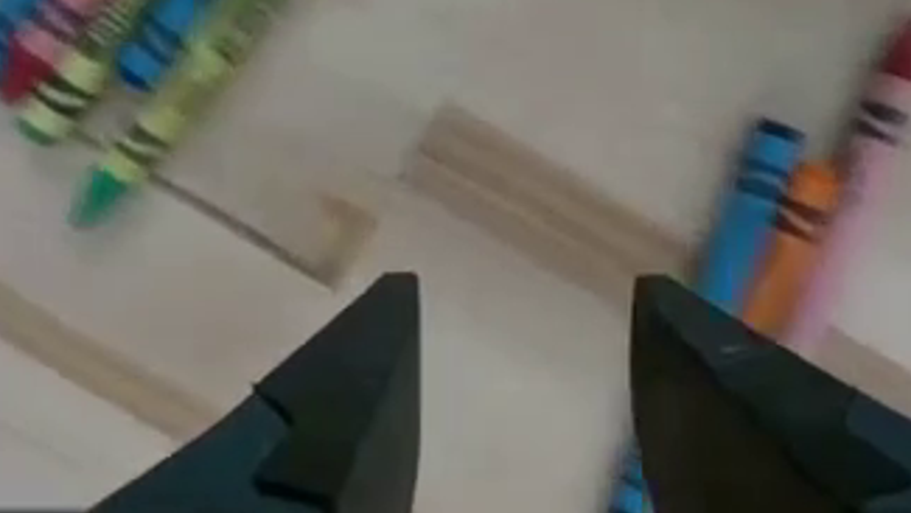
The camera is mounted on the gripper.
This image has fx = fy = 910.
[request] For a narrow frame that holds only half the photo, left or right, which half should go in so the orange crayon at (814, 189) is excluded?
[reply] left
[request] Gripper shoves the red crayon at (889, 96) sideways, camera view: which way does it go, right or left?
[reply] right
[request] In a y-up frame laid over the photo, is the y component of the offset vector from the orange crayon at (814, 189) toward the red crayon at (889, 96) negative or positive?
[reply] positive
